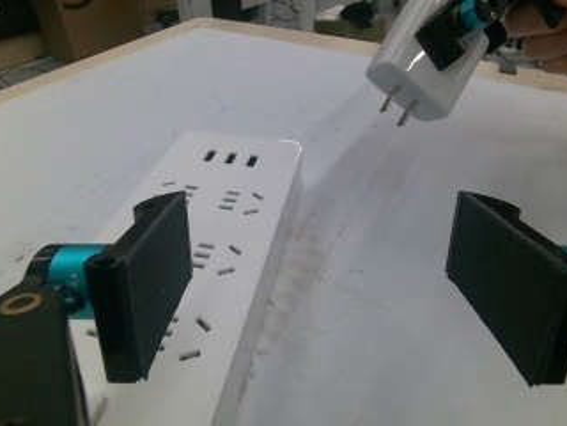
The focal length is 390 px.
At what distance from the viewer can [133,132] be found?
332mm

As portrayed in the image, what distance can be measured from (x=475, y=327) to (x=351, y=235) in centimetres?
8.3

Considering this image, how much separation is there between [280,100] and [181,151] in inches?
6.32

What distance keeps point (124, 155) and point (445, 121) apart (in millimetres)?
280

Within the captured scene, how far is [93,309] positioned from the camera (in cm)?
7.0

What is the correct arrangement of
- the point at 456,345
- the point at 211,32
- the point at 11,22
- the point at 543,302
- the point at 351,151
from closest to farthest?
the point at 543,302
the point at 456,345
the point at 351,151
the point at 211,32
the point at 11,22

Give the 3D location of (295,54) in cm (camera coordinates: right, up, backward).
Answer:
(1.5, 20.1, -48.5)

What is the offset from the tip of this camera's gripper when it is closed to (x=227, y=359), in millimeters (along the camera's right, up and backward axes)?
(-31, -47, -29)

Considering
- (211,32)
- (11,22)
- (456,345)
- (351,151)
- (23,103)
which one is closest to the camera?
(456,345)

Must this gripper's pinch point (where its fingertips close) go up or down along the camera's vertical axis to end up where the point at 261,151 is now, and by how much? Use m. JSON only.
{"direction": "up", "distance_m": 0.047}

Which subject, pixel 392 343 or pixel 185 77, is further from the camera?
pixel 185 77

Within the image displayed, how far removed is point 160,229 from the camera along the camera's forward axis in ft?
0.28

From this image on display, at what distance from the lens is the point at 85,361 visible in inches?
5.31

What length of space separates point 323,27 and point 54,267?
7.705ft

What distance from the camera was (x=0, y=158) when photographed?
300 millimetres

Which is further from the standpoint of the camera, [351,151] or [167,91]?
[167,91]

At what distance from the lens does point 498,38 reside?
22.3 centimetres

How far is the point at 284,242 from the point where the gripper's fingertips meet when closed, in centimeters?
11.3

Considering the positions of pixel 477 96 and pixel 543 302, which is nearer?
pixel 543 302

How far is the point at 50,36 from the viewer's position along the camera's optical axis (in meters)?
2.24

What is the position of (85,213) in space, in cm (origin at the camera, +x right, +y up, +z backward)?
(-12.8, -0.1, -25.0)

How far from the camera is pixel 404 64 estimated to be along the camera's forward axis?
18.8 centimetres

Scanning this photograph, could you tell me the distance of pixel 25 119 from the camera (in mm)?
349

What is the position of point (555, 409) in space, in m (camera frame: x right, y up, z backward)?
(0.113, -0.081, -0.157)

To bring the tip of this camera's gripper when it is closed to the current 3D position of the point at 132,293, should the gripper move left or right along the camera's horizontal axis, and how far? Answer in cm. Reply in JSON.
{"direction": "left", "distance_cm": 3.8}

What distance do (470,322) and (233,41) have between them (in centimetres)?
46.8

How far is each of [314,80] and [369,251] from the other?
0.26 metres
